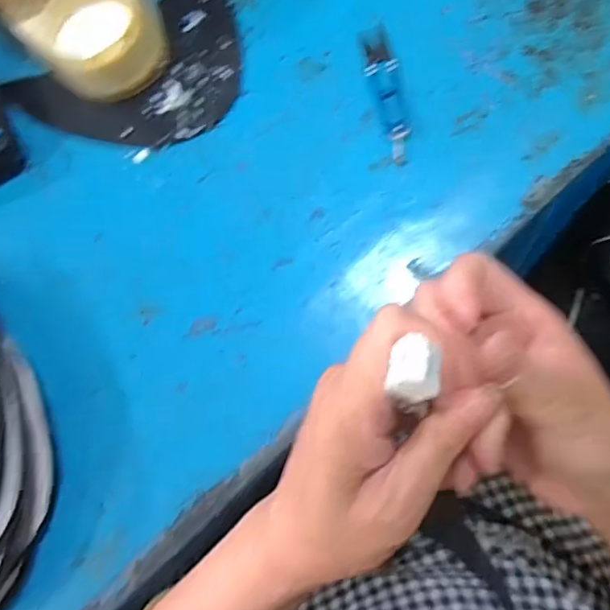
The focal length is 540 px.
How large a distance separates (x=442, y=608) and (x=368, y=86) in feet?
1.163

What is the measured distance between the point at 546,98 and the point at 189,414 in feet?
1.123

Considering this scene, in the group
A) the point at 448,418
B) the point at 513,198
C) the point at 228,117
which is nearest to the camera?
the point at 448,418

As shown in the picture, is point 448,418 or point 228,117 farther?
point 228,117

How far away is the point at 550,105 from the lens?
372mm

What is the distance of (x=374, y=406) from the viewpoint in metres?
0.192

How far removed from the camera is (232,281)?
0.391 m

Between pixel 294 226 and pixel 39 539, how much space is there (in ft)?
0.816

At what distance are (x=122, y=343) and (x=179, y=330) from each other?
39 millimetres

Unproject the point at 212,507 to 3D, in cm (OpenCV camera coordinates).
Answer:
(-5.4, 12.1, 36.1)

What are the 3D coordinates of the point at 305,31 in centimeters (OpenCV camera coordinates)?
(0.0, -22.8, 42.5)

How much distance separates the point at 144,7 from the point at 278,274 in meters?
0.245

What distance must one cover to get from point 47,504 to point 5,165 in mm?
247

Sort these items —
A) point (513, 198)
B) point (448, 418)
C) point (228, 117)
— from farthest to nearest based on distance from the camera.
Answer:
point (228, 117), point (513, 198), point (448, 418)

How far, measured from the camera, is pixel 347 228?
387 mm

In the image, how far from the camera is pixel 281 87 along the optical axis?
0.414m

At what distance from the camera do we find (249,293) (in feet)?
1.271

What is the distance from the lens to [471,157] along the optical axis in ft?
1.240

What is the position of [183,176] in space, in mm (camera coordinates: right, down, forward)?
(-92, -100, 418)

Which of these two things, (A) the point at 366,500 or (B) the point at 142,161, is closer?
(A) the point at 366,500

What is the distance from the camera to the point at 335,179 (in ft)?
1.295

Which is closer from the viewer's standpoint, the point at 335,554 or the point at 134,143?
the point at 335,554

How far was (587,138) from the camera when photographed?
35.9 centimetres
